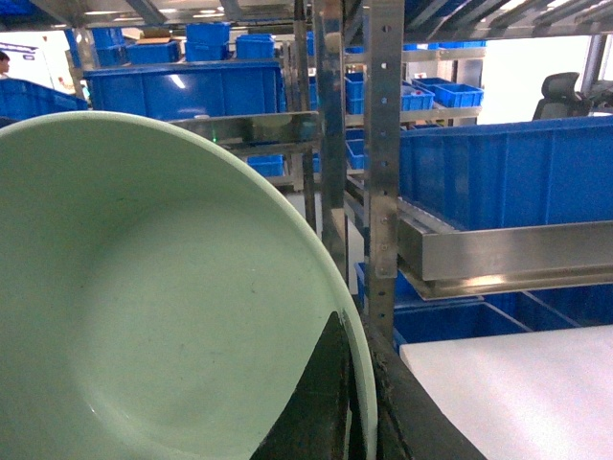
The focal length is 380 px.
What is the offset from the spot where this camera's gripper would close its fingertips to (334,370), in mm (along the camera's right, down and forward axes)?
(-5, 2, -28)

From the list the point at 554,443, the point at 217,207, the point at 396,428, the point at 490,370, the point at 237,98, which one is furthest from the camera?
the point at 237,98

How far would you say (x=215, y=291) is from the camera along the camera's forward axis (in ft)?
0.386

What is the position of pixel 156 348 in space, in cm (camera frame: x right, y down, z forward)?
(-5.1, 3.6, 12.5)

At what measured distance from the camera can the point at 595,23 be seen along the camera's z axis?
1.282 m

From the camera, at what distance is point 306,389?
0.229ft

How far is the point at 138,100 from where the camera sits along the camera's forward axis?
1079 mm

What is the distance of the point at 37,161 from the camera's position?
8.9 cm

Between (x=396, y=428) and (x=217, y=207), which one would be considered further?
(x=217, y=207)

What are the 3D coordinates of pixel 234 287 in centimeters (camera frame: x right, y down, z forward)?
(-2.4, 1.5, 11.6)

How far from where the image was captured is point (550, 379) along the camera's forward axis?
1.872 feet

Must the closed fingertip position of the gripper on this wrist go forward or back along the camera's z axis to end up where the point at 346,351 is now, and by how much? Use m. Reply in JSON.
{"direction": "back", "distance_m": 0.023}

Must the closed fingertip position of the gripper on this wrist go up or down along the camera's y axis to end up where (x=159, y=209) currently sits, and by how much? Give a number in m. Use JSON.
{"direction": "up", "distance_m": 0.032}

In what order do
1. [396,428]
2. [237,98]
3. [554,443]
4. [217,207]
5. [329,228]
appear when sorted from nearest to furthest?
1. [396,428]
2. [217,207]
3. [554,443]
4. [329,228]
5. [237,98]

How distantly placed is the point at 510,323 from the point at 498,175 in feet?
2.291

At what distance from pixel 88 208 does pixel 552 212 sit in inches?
26.12

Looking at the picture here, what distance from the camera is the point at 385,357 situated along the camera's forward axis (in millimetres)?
76

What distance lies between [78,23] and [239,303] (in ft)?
5.121

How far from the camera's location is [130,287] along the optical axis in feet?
0.407

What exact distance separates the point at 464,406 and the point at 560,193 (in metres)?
0.358

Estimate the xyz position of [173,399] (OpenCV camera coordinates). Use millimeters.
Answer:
(-45, 52, 124)

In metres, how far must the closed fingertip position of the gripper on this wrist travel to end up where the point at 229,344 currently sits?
0.041

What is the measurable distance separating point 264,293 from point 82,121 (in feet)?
0.205

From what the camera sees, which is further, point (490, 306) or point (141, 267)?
point (490, 306)

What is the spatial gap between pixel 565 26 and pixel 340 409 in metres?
1.669

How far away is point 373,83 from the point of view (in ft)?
1.966

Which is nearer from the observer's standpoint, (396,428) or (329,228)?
(396,428)
